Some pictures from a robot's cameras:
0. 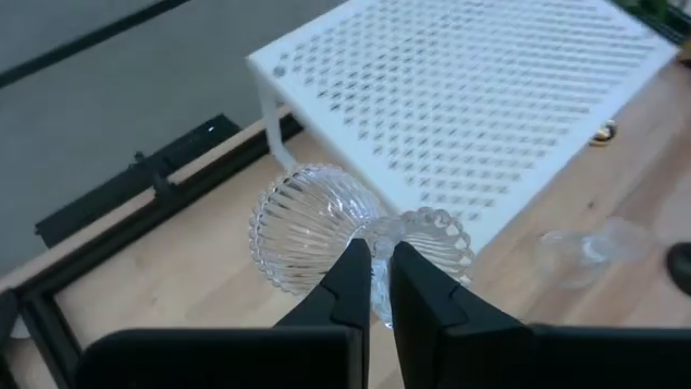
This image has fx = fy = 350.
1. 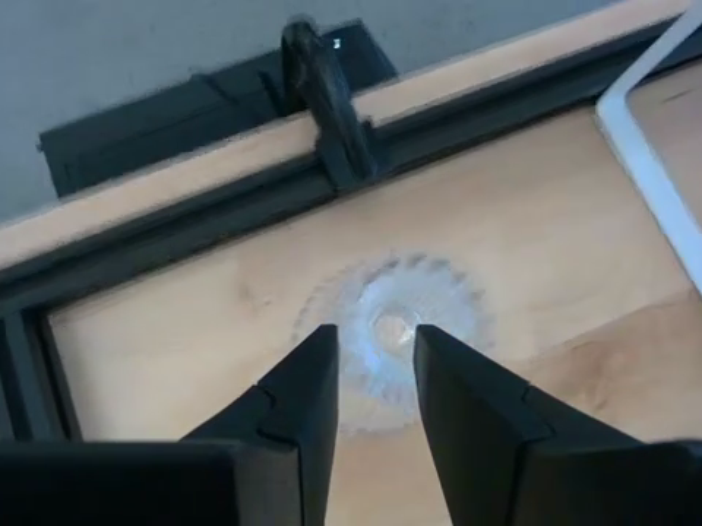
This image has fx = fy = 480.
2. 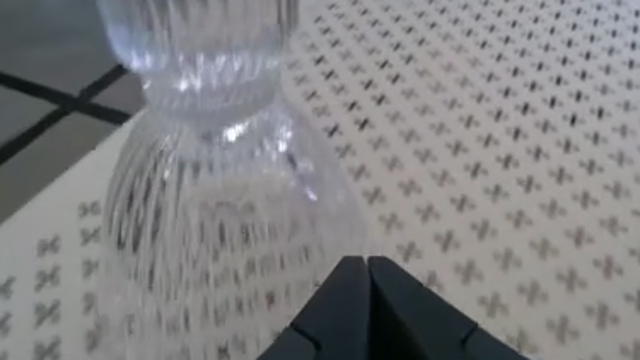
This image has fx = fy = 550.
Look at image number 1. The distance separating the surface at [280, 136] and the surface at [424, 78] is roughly 7.2 cm.
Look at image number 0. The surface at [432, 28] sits 32.8 cm from the camera.
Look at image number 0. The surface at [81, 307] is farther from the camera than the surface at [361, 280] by 27.5 cm.
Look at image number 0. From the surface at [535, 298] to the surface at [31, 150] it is 168.7 cm.
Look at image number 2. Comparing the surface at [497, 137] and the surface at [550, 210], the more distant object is the surface at [497, 137].
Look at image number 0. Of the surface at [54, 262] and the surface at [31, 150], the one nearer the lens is the surface at [54, 262].
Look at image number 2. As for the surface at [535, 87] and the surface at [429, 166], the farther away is the surface at [535, 87].
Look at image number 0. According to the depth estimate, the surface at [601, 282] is 40.1 cm from the camera.
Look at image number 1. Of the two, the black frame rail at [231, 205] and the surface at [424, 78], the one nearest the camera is the black frame rail at [231, 205].
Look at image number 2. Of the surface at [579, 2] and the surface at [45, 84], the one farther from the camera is the surface at [45, 84].
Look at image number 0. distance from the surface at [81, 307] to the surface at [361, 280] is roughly 39.7 cm
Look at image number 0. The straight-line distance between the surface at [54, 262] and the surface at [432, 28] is 43.9 cm.
